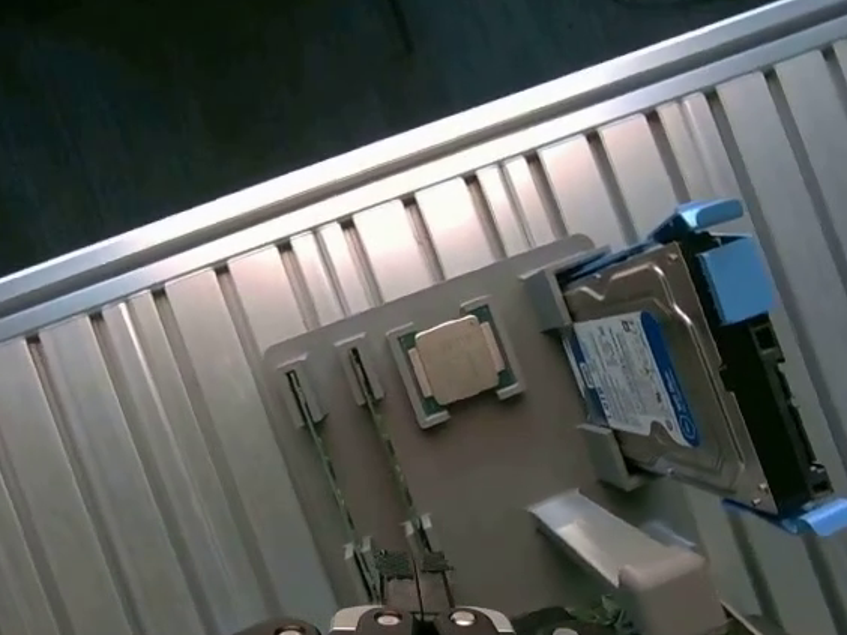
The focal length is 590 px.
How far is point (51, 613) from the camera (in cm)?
34.4
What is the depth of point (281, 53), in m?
1.223
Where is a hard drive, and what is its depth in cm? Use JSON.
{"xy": [687, 382], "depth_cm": 22.4}
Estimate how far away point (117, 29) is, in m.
1.215
